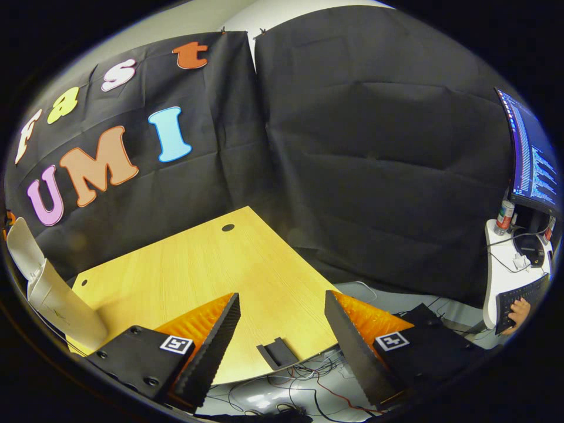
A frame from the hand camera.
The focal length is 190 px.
Q1. Quick one: depth of the wooden table at x=211, y=264?
A) 0.329 m
B) 0.585 m
A1. B

Q2. The surface at x=170, y=171 and the black clamp at x=276, y=352: which one is nearer to the camera?
A) the surface at x=170, y=171
B) the black clamp at x=276, y=352
A2. B

Q3. Distance from camera: which is greater, the surface at x=362, y=100 or the surface at x=168, y=196?
A) the surface at x=168, y=196
B) the surface at x=362, y=100
A3. A

Q4. how far is the black clamp at x=276, y=352 from the wooden table at x=211, y=264 in real life
A) 0.403 m
B) 0.724 m
C) 0.224 m
A4. A

Q5. Tell me the distance from the viewpoint to the surface at x=263, y=262.
A) 0.121 m
B) 0.553 m
C) 0.259 m
A5. B

Q6. Estimate depth: the surface at x=289, y=116.
A) 1.369 m
B) 0.856 m
A6. B

